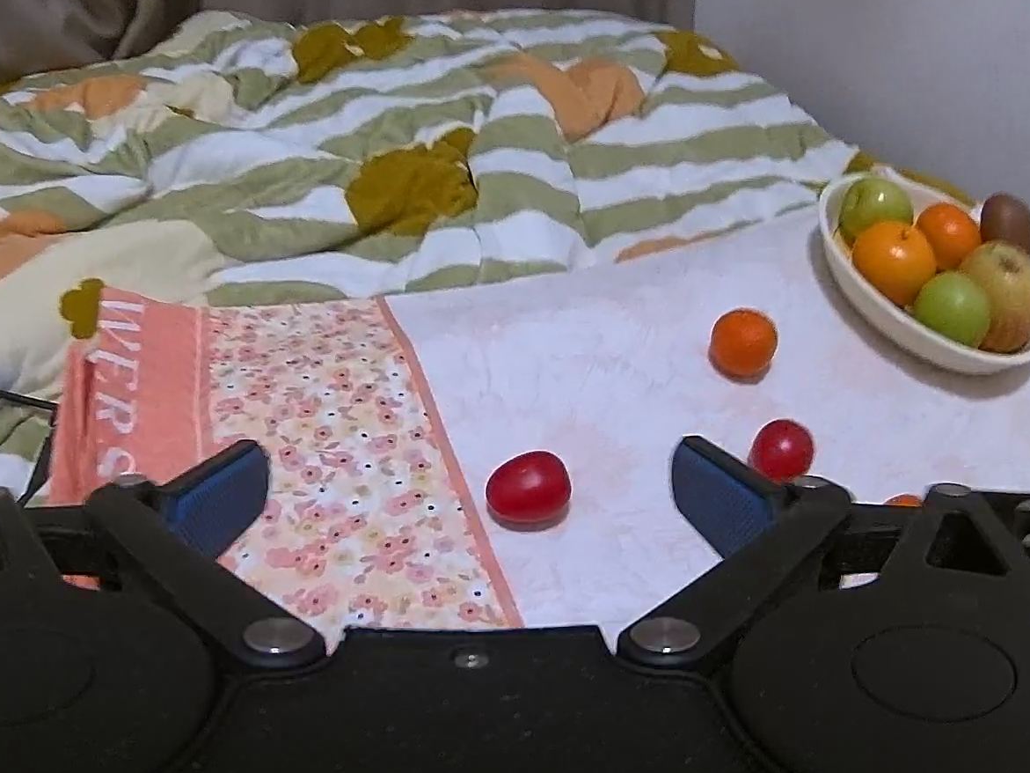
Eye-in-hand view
Q: Direction check: does moving the green apple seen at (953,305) to the red tomato seen at (527,491) mean going left or right in the image?
A: left
Q: Would the red fruit seen at (781,452) have to shift to the right or to the left to be centred horizontally in the shot?
A: left
Q: Given the brown fruit seen at (1006,217), is the red tomato seen at (527,491) left or right of it in the image?
A: left
Q: With an aperture of 3 in, is the gripper too narrow for the red tomato seen at (527,491)? Return a boolean.
A: false
Q: quick one: in the image, would the brown fruit seen at (1006,217) go down or up to get to the red fruit seen at (781,452)?
A: down
